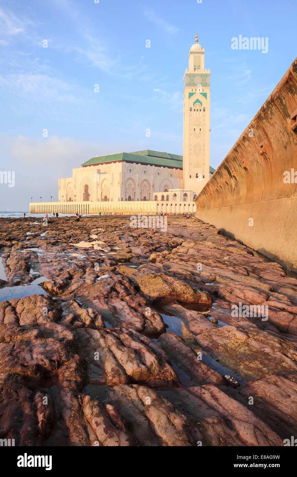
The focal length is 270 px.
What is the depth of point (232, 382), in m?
3.006
